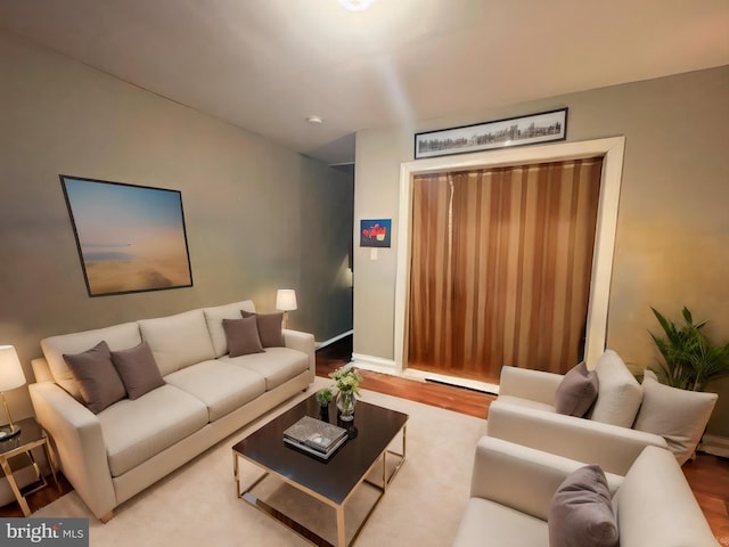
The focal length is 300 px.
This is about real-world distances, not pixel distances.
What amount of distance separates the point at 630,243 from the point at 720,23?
1.39 m

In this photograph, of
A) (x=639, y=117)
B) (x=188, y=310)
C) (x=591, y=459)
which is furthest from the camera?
(x=188, y=310)

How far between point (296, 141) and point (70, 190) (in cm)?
227

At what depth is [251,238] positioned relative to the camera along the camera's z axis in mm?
3566

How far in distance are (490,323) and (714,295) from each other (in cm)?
163

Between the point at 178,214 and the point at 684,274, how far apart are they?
4262 millimetres

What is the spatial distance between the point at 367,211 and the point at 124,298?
2461 mm

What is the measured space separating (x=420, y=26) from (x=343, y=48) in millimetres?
513

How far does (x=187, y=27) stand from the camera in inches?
70.7

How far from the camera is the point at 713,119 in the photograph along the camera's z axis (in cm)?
216

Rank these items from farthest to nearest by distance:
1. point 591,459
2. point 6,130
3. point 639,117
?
point 639,117 > point 6,130 > point 591,459

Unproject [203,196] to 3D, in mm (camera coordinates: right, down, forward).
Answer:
(-1634, -779, 3051)

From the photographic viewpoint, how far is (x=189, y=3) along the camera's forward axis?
1610mm

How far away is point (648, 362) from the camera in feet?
8.05

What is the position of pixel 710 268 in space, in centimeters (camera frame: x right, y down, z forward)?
(256, -4, 223)

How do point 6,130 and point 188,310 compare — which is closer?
point 6,130

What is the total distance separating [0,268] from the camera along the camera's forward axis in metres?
1.89

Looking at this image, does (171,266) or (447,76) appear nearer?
(447,76)

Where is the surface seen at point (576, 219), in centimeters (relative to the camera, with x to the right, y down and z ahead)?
(195, -50, 276)

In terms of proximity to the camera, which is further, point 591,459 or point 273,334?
point 273,334

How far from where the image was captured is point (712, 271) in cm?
223

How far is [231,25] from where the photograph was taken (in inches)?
69.8

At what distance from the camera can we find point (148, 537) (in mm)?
1550
